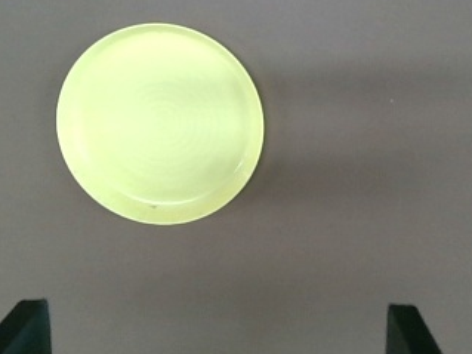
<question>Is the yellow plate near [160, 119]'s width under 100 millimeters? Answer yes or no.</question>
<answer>No</answer>
